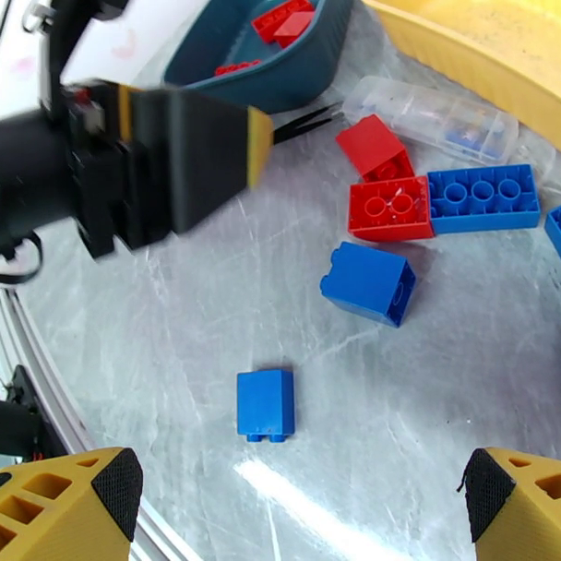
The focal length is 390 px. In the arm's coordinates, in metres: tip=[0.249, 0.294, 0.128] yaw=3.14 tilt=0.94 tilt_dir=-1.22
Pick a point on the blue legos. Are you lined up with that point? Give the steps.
Blue legos: at (369, 282)
Where the gripper would land, going straight down: (399, 449)
Offset right in the image ≈ -0.004 m
Offset up in the image ≈ 0.085 m
Image right, in the arm's axes = (cos(yaw), sin(yaw)) = (cos(3.14), sin(3.14)) = (-1.000, 0.002)
Image up, in the arm's axes = (-sin(yaw), cos(yaw)) = (-0.002, -1.000)
Move = offset right · image right + offset up · image up = -0.004 · (-1.000, 0.002) + 0.085 · (-0.002, -1.000) = (0.004, -0.085) m
Target = tip + move = (0.249, 0.294) + (0.004, -0.085) = (0.253, 0.209) m
Length of the move = √(0.004² + (-0.085)²) = 0.085 m
Lined up (within 0.02 m)? 0.085 ≥ 0.02, so no
